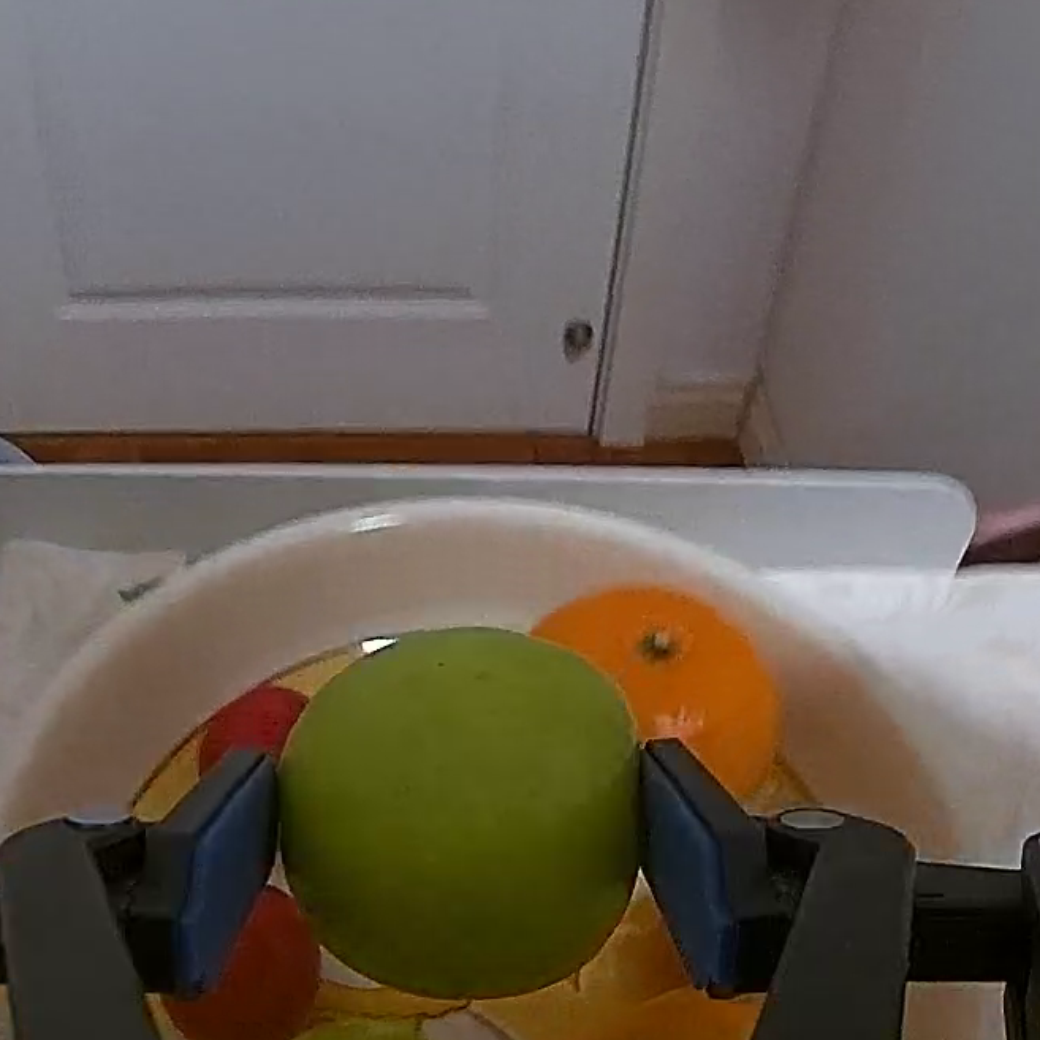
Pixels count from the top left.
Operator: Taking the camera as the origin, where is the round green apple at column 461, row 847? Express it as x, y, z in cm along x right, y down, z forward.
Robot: [0.0, 3.8, 12.8]
